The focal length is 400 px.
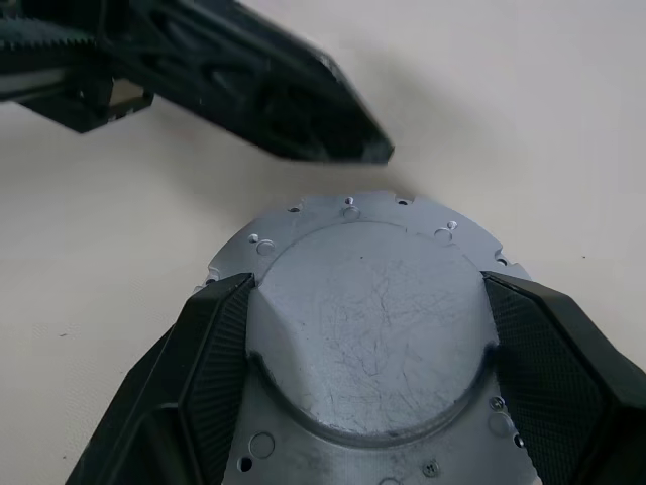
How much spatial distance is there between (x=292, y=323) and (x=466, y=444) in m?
0.044

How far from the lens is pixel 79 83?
0.095 metres

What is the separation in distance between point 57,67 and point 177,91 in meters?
0.025

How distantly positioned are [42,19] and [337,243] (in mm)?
82

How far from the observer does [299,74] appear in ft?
0.292

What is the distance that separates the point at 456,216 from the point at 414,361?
0.151 ft

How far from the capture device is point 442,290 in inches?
3.78

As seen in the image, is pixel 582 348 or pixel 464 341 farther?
pixel 464 341

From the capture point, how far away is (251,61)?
0.283 feet

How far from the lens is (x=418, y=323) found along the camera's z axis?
9.1 centimetres

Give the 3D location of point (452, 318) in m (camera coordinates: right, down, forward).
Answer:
(0.031, 0.018, 0.092)

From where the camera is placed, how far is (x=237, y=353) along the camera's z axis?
8.3 cm

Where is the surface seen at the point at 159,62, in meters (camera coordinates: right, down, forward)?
(-0.036, -0.041, 0.090)

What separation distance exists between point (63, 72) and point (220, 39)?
0.037 metres

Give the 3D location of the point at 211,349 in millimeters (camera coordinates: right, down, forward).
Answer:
(-18, 18, 68)

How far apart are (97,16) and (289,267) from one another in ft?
0.228

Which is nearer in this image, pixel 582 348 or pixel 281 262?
pixel 582 348

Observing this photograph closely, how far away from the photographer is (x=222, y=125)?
0.105m

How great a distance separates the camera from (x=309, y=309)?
0.093 meters

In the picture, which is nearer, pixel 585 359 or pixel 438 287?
pixel 585 359

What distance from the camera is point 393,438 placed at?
7.9 cm
